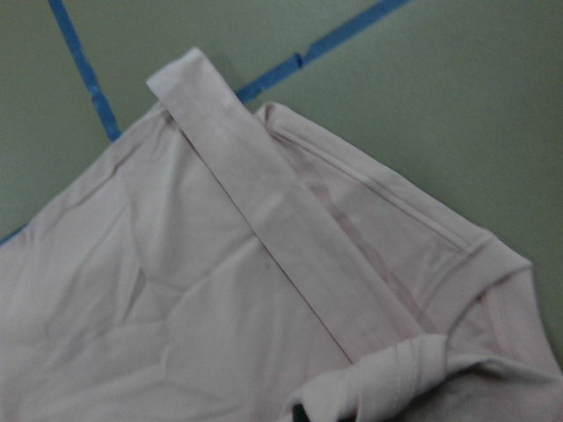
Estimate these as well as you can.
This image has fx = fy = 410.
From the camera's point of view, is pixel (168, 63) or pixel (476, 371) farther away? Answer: Pixel (168, 63).
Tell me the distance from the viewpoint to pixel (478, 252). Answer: 20.8 centimeters.
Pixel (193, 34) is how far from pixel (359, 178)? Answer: 14.5 centimeters.
